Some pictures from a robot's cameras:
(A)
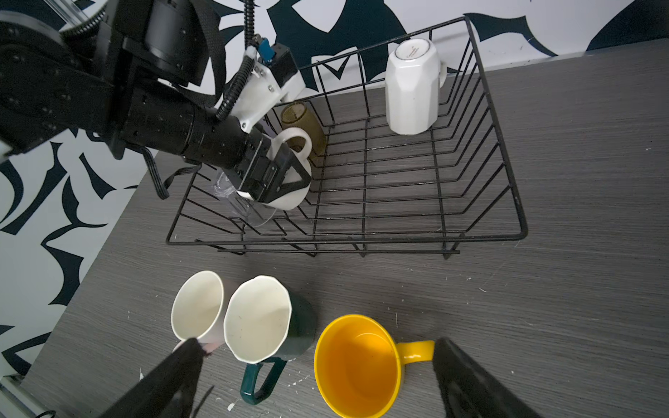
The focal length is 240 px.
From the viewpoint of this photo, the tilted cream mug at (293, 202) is 341 millimetres away.
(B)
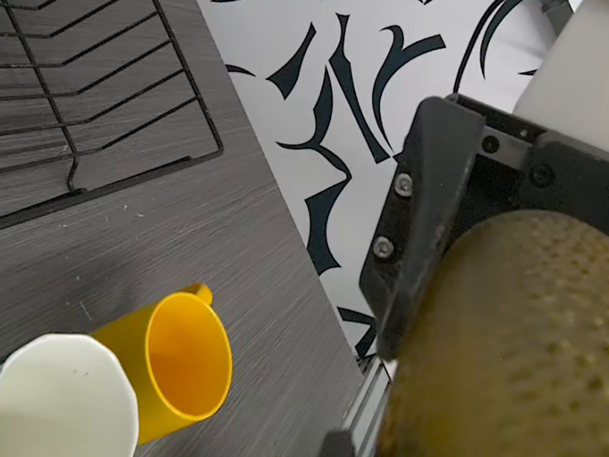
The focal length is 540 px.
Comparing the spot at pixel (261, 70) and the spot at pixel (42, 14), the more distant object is the spot at pixel (261, 70).
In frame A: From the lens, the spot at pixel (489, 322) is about 293 millimetres away.
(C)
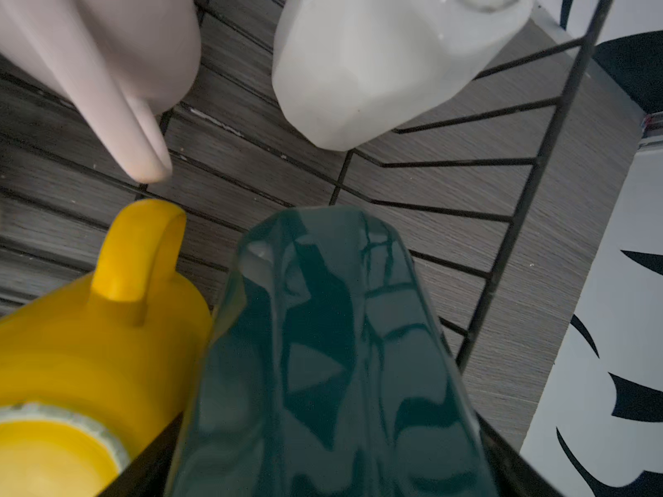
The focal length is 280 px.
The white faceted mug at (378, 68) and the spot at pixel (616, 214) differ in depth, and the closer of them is the white faceted mug at (378, 68).
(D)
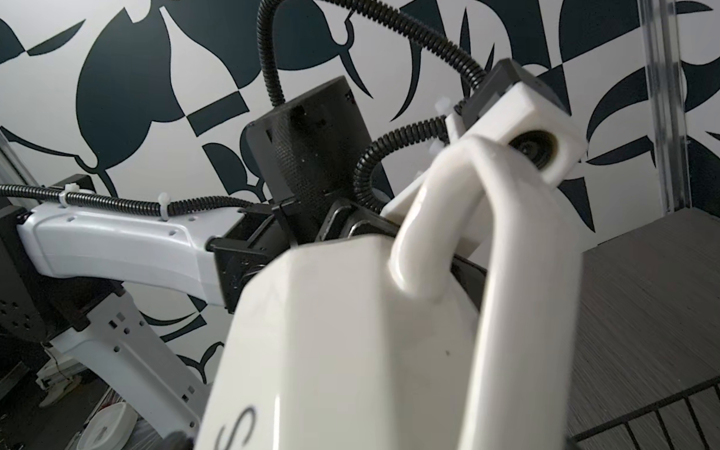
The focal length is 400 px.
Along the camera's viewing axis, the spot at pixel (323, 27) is 601 millimetres out.
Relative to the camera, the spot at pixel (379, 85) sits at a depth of 635 millimetres.
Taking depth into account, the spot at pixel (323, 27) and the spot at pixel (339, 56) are 45 millimetres apart.
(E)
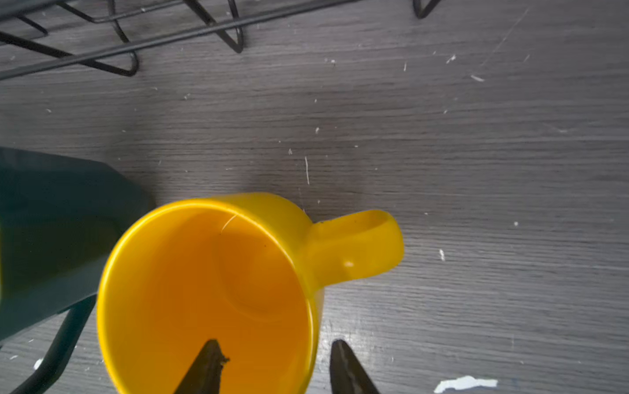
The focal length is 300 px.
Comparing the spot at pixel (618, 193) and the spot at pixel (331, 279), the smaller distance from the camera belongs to the spot at pixel (331, 279).
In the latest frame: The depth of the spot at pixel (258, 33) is 189 millimetres.
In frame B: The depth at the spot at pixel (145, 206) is 545 millimetres.
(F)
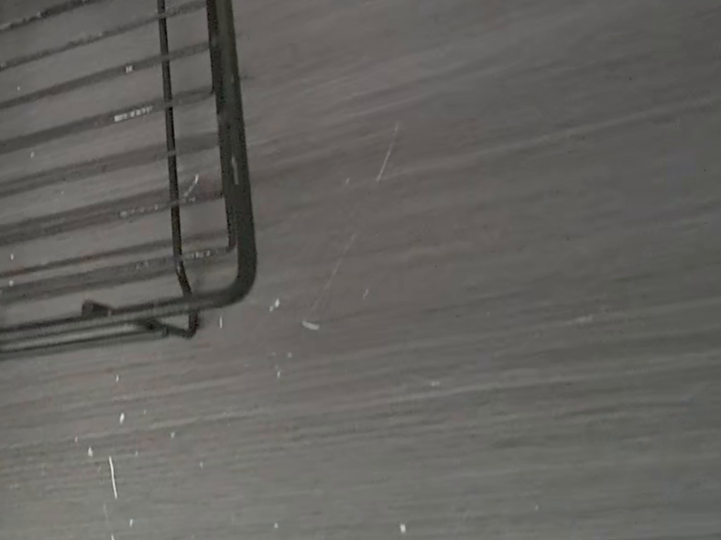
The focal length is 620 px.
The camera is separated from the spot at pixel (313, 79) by 310 millimetres.
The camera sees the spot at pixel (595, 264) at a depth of 278 millimetres.
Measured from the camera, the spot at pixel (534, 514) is 254 millimetres away.
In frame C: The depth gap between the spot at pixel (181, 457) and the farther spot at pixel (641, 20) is 213 millimetres.
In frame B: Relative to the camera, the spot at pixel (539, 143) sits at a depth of 156 millimetres.
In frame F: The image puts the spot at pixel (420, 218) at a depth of 288 millimetres.
